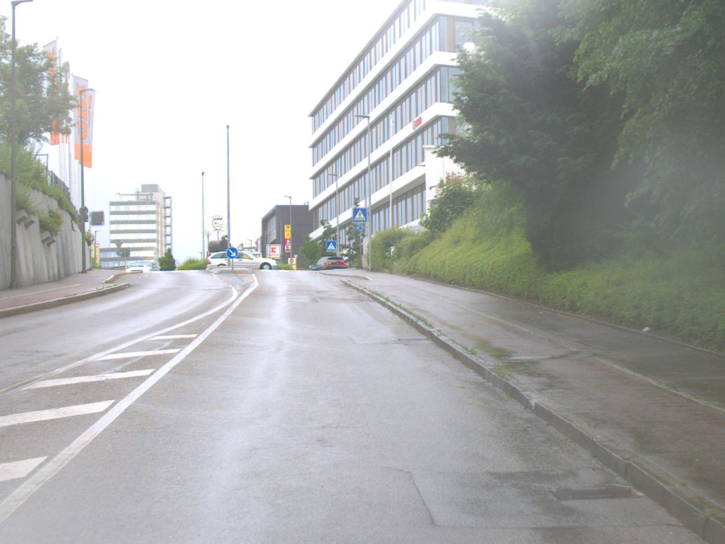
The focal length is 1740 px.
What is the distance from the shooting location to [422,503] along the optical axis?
1033 centimetres

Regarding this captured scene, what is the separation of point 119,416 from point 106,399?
70.9 inches

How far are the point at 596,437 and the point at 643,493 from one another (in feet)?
7.31

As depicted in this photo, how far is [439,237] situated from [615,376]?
191 feet

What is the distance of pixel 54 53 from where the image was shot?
226 feet

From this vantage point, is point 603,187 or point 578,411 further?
point 603,187

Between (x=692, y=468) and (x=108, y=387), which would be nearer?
(x=692, y=468)

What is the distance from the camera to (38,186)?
5274cm

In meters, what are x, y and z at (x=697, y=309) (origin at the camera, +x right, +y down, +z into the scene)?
(4.50, 0.50, 23.34)

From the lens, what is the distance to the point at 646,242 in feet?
110

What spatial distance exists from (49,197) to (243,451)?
45.1 metres

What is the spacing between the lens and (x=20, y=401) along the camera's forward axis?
16.3 metres

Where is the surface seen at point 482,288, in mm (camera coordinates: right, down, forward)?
(3362, 466, 48749)

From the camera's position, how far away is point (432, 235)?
251 feet

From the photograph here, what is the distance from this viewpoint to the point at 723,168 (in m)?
22.7

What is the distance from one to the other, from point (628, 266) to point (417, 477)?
23.0 meters

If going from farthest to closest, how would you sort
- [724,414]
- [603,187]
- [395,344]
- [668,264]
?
[603,187], [668,264], [395,344], [724,414]

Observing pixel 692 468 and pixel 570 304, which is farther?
pixel 570 304

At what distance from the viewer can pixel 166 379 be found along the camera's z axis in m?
18.8

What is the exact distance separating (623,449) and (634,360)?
7882mm

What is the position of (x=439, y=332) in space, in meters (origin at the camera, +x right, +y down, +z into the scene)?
(1.28, 1.01, 29.15)

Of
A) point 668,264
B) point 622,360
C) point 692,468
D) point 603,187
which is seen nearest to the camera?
point 692,468

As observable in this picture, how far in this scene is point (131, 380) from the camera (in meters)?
18.6
